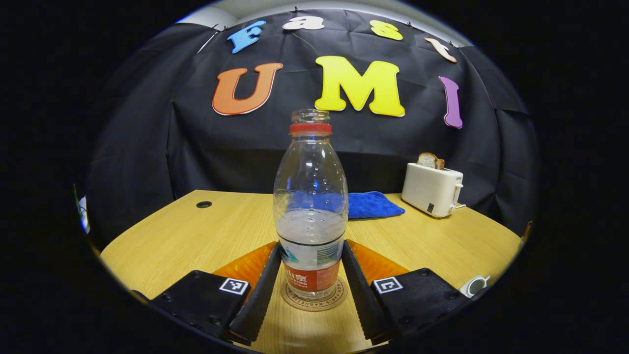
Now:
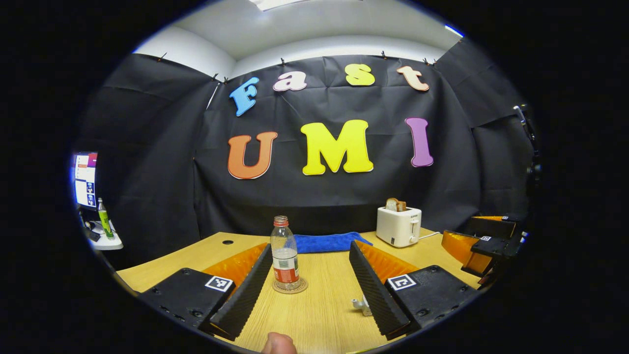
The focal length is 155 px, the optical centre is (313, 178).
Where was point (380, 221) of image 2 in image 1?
[411, 181]
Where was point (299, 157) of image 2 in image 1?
[310, 89]
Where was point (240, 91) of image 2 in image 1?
[241, 32]
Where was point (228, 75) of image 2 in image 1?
[229, 25]
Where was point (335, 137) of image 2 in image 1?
[360, 73]
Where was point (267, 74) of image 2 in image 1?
[276, 18]
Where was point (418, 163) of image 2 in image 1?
[450, 122]
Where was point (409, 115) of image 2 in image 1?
[441, 74]
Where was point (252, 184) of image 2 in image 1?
[242, 121]
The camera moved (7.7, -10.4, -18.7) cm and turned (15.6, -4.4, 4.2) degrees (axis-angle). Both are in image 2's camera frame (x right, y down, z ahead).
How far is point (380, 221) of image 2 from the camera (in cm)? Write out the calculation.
In image 1: (411, 181)
Lens distortion: too large to triangulate
Depth: about 58.1 cm
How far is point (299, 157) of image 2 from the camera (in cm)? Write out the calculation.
In image 1: (310, 89)
Lens distortion: too large to triangulate
Depth: about 73.1 cm
